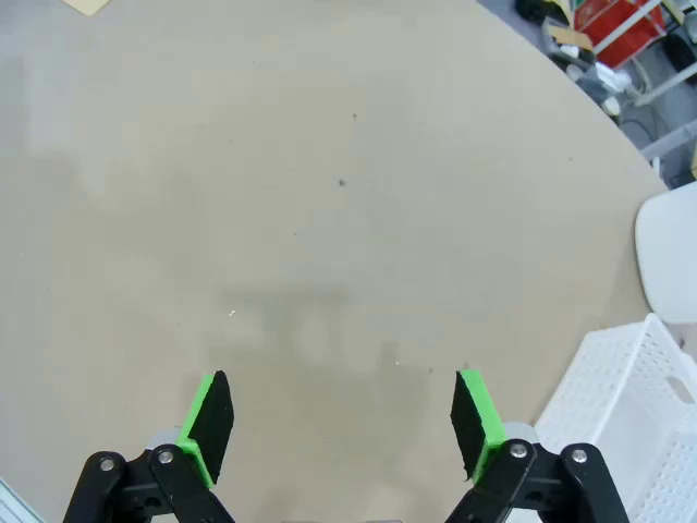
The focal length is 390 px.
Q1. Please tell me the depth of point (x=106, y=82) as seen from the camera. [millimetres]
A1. About 242 mm.

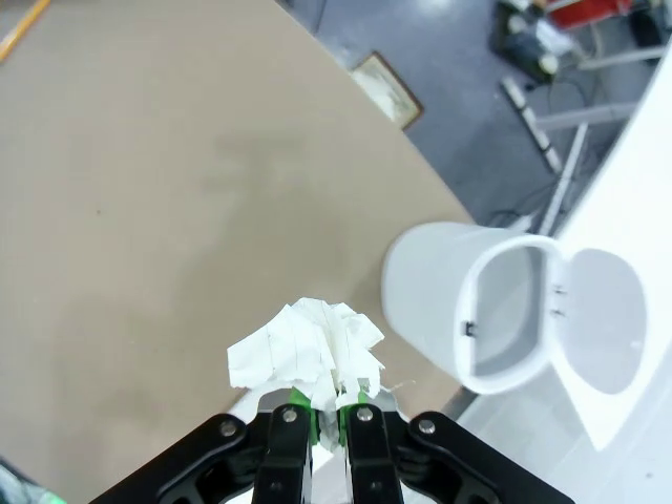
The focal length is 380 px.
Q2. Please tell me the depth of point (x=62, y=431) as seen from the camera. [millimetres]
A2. About 312 mm.

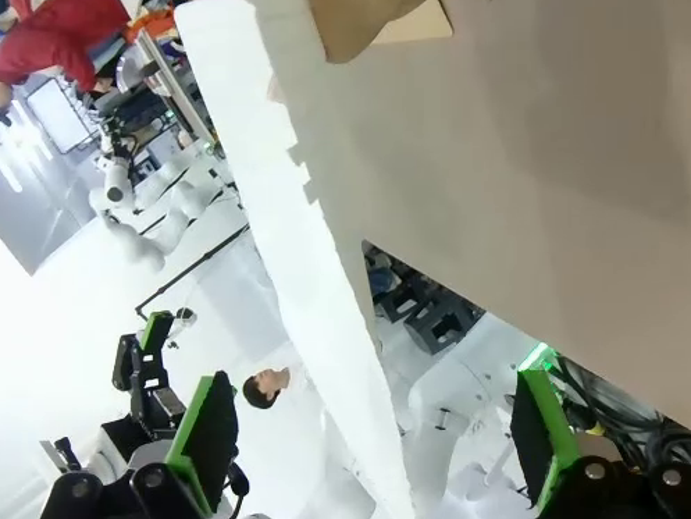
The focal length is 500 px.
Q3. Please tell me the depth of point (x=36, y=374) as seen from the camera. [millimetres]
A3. About 3684 mm.

